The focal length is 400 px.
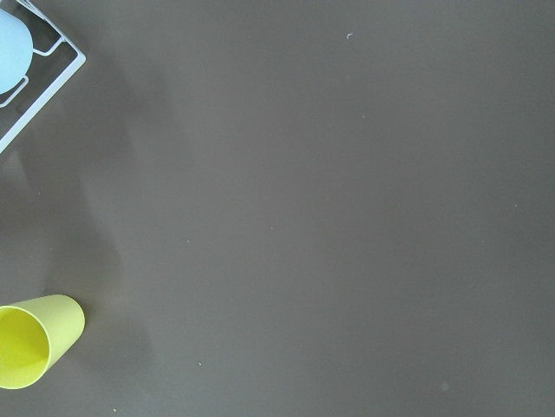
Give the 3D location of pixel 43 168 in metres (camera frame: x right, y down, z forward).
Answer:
(-0.249, -0.044, 0.428)

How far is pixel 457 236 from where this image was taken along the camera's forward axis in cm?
41.9

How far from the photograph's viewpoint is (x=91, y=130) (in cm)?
42.5

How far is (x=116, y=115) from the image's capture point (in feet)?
1.389

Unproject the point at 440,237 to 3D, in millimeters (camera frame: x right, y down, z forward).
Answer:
(169, 28, 420)

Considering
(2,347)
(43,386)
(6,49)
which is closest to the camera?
(6,49)

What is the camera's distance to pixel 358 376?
16.84 inches

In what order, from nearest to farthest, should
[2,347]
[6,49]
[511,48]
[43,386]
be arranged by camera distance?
[6,49]
[2,347]
[511,48]
[43,386]

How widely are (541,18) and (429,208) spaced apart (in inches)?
8.82

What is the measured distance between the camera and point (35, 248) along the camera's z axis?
0.431 meters

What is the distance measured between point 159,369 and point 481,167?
400 millimetres

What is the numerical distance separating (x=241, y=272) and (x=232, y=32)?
249 millimetres

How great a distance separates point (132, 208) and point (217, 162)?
103 mm

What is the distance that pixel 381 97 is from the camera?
0.416 m

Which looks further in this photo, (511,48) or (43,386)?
(43,386)

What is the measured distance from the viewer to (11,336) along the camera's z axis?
396mm

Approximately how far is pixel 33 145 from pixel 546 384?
600 mm

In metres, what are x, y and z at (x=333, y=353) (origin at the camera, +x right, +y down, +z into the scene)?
(0.059, 0.150, 0.427)

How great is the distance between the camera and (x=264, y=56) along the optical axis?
1.369 feet

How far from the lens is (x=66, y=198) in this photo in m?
0.428

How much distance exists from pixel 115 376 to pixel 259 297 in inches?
7.02

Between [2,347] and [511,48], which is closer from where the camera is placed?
[2,347]

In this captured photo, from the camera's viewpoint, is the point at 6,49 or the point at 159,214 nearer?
the point at 6,49
